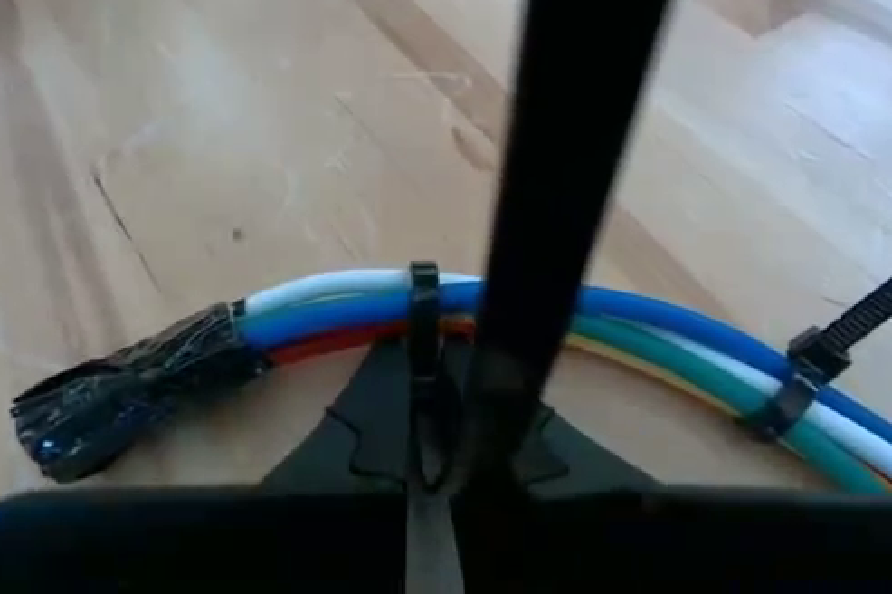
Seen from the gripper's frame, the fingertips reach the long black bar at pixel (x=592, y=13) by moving 0.2 centimetres to the right, 5.8 centimetres up and 6.0 centimetres back.
